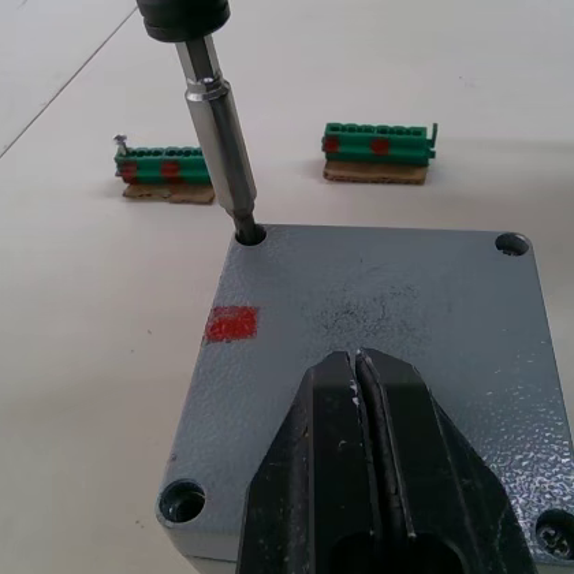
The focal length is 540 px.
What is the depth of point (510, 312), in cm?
11.5
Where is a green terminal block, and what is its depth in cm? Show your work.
Position in the image: (347, 142)
Edges: (323, 144), (433, 144)
Size in pixels = 433 - 323 = 110 px
Actual size: about 4.4 cm
Depth = focal length * actual size / size in pixels = 540 * 4.4 / 110 = 21.6 cm
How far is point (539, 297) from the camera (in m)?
0.117
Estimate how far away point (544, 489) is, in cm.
8.9
